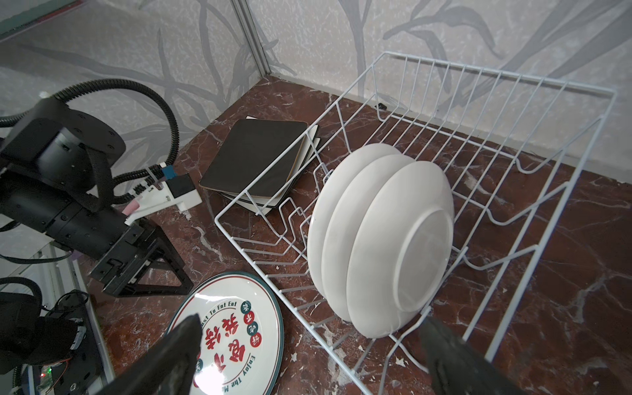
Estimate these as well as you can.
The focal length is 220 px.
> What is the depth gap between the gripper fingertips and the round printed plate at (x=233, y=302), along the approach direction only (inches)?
7.9 inches
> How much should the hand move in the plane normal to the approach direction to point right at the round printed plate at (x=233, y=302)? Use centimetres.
left 12.1 centimetres / down 22.6 centimetres
